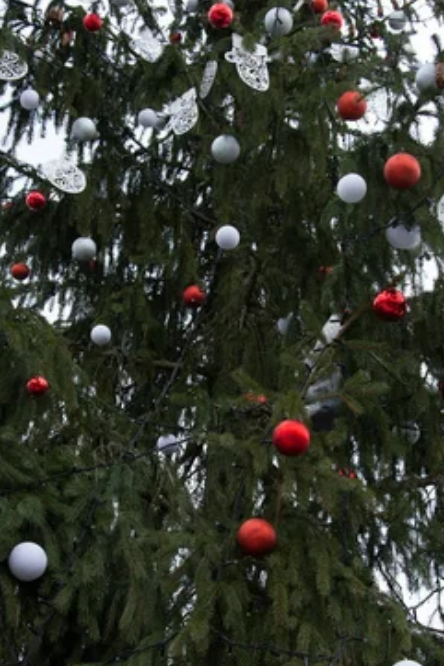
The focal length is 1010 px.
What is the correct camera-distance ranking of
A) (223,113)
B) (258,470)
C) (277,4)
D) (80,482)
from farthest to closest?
(223,113) → (277,4) → (80,482) → (258,470)

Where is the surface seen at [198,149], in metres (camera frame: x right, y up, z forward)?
(-0.13, 0.99, 5.50)

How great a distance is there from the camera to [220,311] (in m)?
4.99

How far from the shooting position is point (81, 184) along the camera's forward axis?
4.42 m

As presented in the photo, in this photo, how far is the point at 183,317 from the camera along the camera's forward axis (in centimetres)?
529

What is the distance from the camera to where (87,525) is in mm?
3377

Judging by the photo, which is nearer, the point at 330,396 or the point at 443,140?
the point at 330,396

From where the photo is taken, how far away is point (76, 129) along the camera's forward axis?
486 cm

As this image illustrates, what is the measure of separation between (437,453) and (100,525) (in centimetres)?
142

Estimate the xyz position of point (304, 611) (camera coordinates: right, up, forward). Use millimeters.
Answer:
(243, -819, 2944)

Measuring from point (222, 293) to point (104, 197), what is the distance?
807mm

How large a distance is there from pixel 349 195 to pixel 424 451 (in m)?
1.50

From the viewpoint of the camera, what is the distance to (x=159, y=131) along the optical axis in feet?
18.0

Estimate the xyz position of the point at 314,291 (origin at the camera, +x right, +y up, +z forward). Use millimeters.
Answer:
(440, 197, 4815)

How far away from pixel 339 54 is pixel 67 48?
143 cm

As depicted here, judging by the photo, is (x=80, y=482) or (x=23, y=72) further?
(x=23, y=72)

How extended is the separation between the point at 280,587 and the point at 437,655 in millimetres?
929

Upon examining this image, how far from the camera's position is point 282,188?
4.56 m

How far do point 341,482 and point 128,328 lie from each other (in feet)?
7.34

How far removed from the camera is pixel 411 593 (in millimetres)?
4437

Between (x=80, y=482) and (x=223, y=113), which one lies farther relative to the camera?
(x=223, y=113)

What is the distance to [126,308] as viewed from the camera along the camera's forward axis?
494 cm

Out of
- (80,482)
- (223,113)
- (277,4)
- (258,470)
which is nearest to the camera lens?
(258,470)
